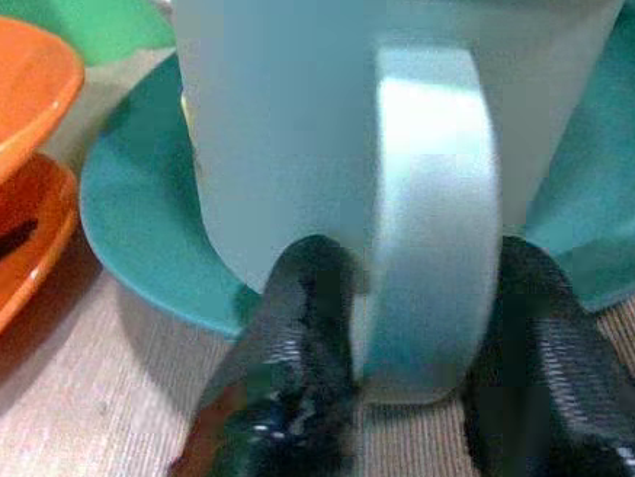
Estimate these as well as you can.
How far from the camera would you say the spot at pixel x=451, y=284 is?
about 6.3 centimetres
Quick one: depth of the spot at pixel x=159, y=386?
about 15.7 centimetres
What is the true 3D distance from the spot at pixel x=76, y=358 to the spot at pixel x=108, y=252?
about 3.2 centimetres
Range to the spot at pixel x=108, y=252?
about 16.5 centimetres
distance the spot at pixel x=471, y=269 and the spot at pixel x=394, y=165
about 1.4 centimetres
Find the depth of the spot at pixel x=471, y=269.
about 6.2 centimetres
